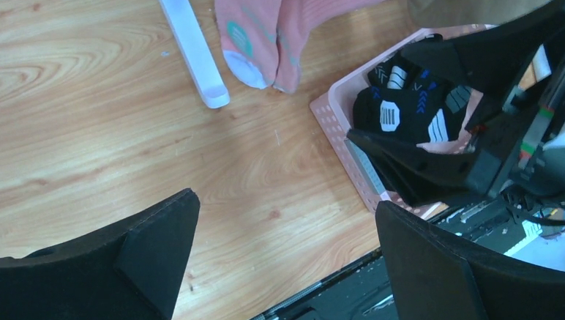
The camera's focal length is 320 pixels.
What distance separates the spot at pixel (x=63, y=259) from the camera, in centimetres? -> 6.8
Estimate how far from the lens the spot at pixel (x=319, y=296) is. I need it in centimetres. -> 44.8
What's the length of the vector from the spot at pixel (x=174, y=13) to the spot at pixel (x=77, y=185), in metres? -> 0.226
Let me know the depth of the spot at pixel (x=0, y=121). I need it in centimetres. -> 33.1
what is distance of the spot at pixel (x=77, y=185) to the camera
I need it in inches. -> 13.9
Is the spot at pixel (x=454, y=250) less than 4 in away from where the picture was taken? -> yes
